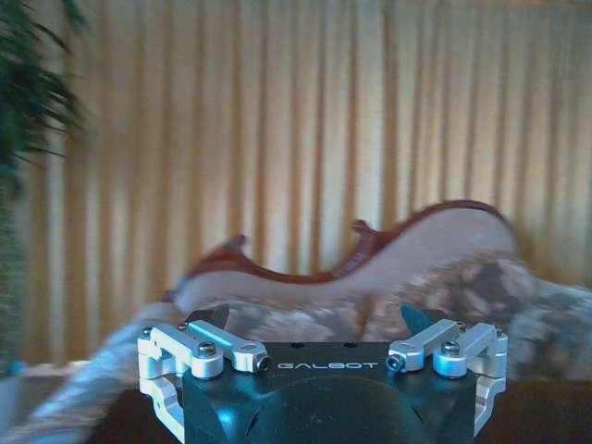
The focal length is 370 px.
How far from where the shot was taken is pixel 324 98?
216.6 centimetres

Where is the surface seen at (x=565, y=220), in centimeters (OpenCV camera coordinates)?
(180.0, -4.1, 242.8)

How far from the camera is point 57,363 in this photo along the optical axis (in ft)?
6.925

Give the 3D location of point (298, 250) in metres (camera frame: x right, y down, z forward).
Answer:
(0.004, 0.142, 2.215)

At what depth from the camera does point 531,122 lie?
235.4 cm

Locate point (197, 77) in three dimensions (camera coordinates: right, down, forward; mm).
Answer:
(-574, -858, 2079)

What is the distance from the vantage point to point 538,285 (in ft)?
5.083

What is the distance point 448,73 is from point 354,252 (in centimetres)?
139.5

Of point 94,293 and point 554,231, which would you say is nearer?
point 94,293

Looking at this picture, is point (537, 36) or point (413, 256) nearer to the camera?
point (413, 256)

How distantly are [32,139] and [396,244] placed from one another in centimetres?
164.5

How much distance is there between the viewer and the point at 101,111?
2.034m

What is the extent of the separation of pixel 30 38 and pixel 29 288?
131.4 centimetres

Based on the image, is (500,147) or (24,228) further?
(500,147)

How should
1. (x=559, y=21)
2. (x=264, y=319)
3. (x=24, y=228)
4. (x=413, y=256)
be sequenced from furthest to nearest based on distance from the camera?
(x=559, y=21)
(x=24, y=228)
(x=413, y=256)
(x=264, y=319)

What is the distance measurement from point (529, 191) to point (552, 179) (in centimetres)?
18.3

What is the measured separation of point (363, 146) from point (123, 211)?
4.779 ft

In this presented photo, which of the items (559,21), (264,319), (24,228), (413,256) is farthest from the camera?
(559,21)

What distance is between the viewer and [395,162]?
227.2 cm

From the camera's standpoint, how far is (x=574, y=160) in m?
2.404

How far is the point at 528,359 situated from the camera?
1228 millimetres

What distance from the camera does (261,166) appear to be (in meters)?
2.155

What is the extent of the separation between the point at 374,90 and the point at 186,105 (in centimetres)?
111.0
